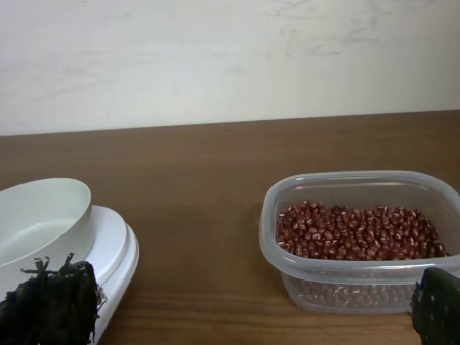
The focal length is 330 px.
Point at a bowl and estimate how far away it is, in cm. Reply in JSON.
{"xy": [332, 287], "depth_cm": 24.0}
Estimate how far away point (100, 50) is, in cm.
58.1
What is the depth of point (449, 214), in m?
0.270
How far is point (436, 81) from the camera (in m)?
0.573
